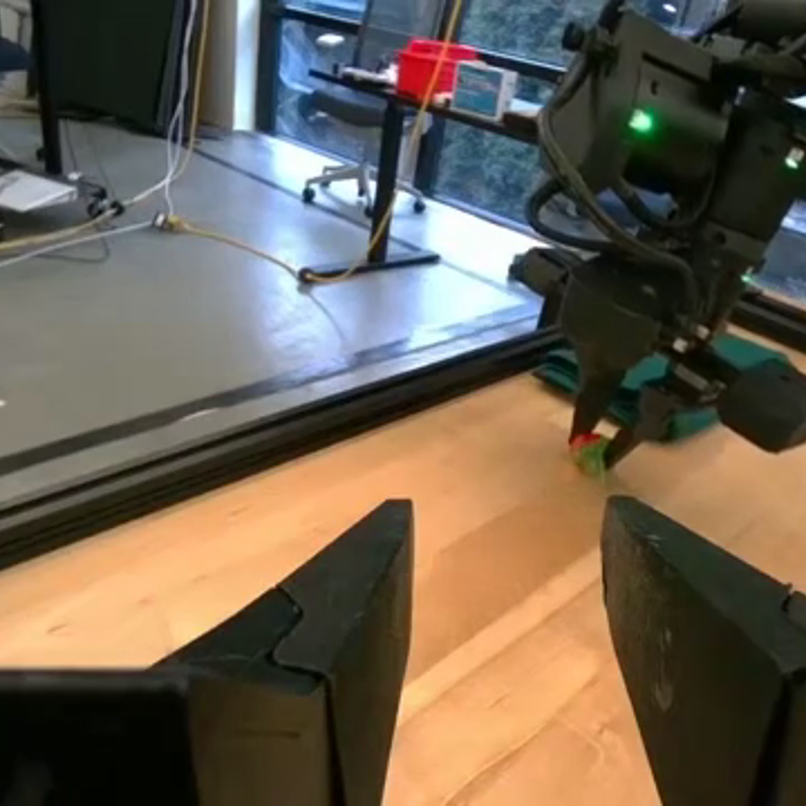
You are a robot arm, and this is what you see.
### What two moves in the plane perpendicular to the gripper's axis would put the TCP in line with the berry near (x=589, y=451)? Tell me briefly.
Move 76 mm to the right and 118 mm down.

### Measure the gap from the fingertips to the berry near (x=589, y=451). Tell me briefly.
approx 337 mm

